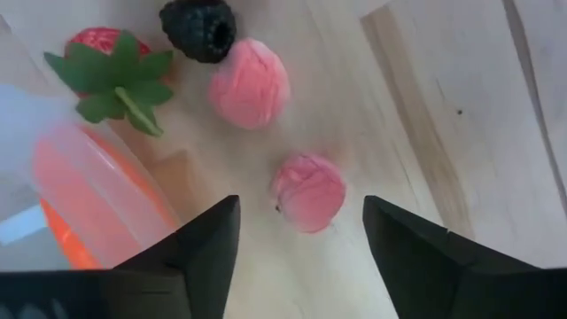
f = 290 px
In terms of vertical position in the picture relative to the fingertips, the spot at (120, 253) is further down.
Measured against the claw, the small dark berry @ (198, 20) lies left.
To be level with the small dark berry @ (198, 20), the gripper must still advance 1.0 centimetres.
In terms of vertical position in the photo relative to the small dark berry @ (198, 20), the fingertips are further down.
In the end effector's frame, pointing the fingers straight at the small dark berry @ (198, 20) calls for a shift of 3.9 centimetres to the left and 6.5 centimetres up.
